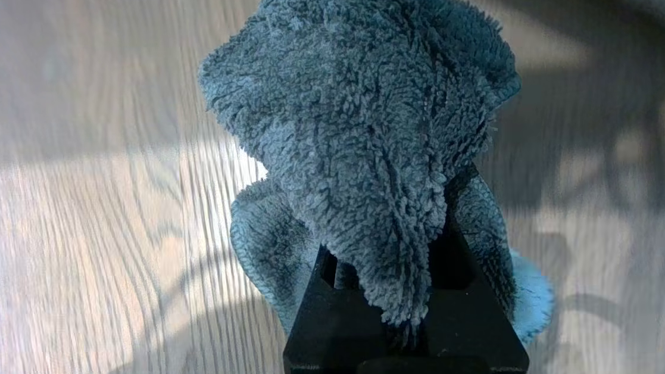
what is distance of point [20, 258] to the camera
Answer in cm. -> ~25.4 centimetres
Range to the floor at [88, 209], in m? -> ~0.247 metres
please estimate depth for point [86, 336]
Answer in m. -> ~0.247 metres
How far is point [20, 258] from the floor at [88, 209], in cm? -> ~5.6 centimetres
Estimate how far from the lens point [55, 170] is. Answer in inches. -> ~9.9 inches
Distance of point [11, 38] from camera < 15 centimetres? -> no
